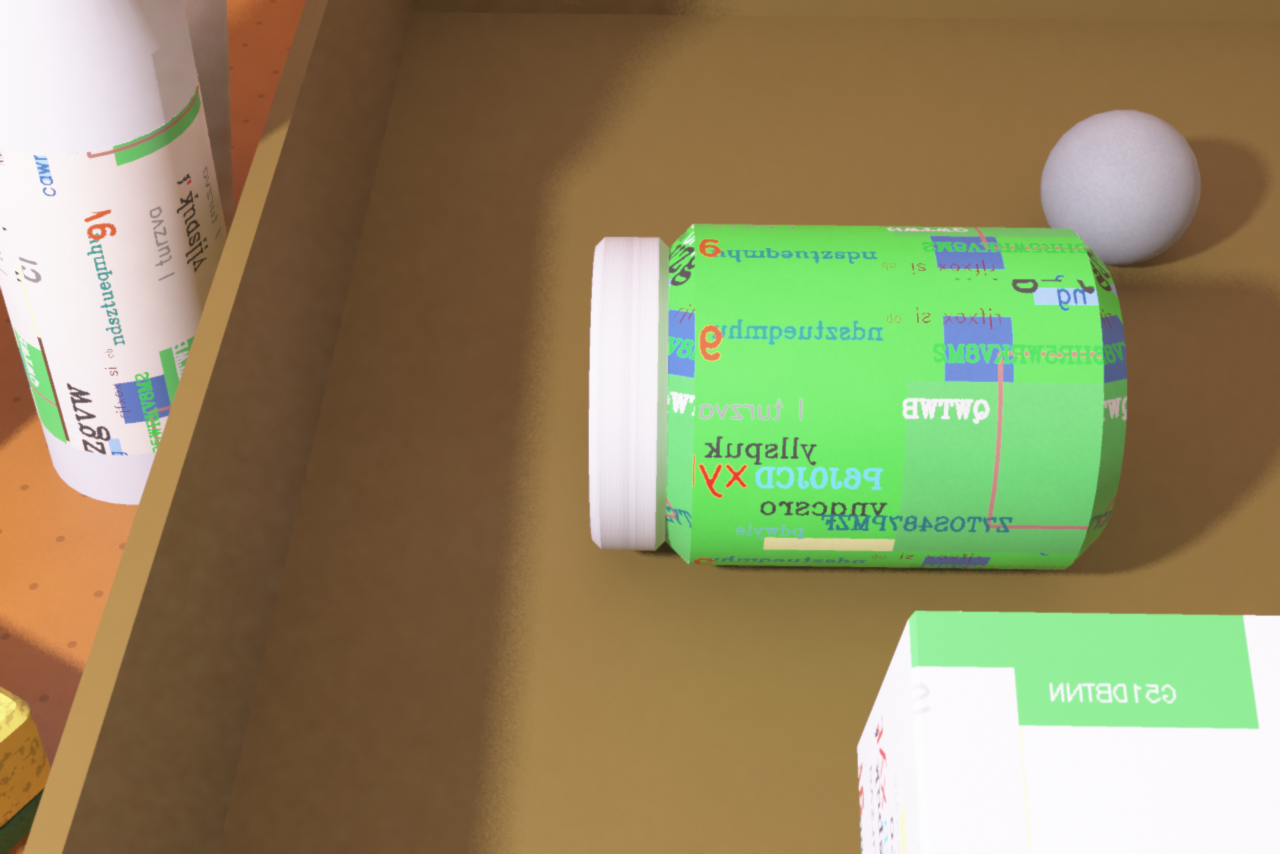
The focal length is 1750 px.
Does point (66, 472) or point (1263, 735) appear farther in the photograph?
point (66, 472)

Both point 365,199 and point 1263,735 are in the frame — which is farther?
point 365,199

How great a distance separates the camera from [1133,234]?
439 millimetres

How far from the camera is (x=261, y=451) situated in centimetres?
35.4

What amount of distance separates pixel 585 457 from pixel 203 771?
0.412ft

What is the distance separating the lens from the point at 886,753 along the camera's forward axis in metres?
0.23

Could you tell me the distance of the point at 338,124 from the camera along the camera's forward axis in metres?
0.43

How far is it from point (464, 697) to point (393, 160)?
200 millimetres

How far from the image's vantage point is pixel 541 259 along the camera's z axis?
46.2 centimetres

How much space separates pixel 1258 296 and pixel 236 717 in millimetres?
278

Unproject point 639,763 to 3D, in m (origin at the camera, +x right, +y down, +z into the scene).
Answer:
(0.000, 0.065, 0.338)

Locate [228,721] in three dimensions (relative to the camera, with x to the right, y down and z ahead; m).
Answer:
(-0.077, 0.055, 0.329)

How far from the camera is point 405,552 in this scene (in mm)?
381

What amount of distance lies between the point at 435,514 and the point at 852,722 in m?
0.10

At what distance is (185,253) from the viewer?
0.36 m

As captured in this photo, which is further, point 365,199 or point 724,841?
point 365,199

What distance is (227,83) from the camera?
44.5 centimetres
